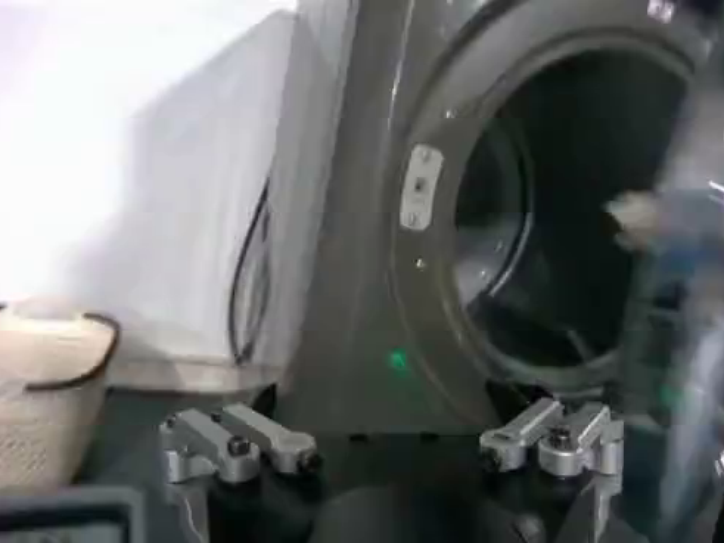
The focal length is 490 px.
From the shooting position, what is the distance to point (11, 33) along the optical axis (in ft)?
3.30

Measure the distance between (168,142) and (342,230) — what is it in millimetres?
819

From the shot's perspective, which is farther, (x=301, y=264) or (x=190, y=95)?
(x=190, y=95)

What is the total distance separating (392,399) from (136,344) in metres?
0.88

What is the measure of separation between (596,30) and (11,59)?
111.2 cm

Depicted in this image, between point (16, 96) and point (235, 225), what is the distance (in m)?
0.52

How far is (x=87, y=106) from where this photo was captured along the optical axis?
1072 mm

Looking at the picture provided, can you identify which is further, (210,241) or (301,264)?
(210,241)

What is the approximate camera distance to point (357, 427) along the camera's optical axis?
509 millimetres

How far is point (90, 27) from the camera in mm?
1055

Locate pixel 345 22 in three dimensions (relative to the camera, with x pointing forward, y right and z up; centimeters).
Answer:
(51.8, -1.7, 26.3)

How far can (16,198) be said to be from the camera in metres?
1.05

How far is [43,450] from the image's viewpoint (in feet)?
2.10

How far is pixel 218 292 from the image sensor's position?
1.23m

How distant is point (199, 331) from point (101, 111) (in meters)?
0.55

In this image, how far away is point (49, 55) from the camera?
103.4 cm

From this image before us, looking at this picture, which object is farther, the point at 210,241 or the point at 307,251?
the point at 210,241

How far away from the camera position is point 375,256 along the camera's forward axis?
0.49m

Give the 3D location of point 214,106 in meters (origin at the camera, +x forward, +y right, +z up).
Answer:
(1.170, -0.353, 0.393)

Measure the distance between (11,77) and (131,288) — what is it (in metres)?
0.50

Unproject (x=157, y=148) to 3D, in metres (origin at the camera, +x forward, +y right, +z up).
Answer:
(1.136, -0.477, 0.286)
